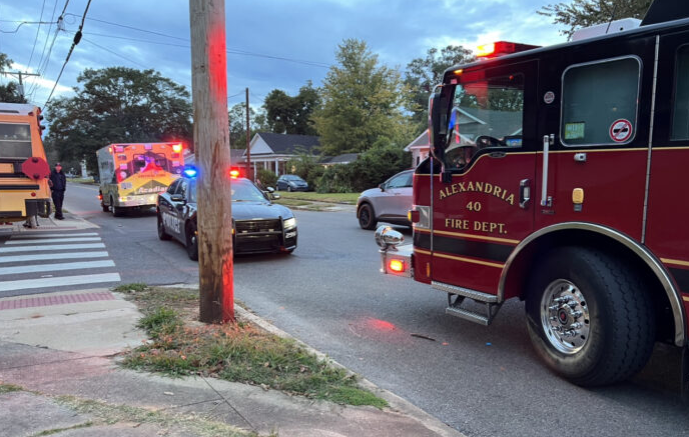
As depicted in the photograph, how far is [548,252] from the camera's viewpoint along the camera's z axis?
407 cm

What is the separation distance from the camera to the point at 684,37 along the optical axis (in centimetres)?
315

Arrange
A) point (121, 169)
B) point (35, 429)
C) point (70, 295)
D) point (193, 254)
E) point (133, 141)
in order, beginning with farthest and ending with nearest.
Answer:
point (133, 141)
point (121, 169)
point (193, 254)
point (70, 295)
point (35, 429)

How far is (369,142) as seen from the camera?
146ft

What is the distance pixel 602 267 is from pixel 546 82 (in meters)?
1.51

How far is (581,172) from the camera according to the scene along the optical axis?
3693 millimetres

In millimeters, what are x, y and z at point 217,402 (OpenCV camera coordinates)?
(-843, 1226, 3294)

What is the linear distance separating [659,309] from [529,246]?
1.01m

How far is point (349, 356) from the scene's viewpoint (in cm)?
451

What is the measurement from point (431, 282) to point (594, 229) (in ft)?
5.90

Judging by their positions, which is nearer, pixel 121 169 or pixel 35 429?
pixel 35 429

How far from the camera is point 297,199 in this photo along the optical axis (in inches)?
1115

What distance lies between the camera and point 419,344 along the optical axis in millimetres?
4818

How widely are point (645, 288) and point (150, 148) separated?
18.6 meters

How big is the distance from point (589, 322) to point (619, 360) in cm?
32

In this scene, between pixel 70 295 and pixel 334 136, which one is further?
pixel 334 136

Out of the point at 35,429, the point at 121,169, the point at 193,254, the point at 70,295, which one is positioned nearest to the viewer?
the point at 35,429

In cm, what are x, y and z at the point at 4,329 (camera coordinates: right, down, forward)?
(-331, 108, 482)

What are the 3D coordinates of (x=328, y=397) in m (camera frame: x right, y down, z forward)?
(-0.11, 1.23, 3.41)

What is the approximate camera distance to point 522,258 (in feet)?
13.9

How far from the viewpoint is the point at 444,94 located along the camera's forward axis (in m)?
4.67

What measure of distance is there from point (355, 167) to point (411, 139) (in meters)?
14.3

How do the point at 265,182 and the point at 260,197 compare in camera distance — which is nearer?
the point at 260,197
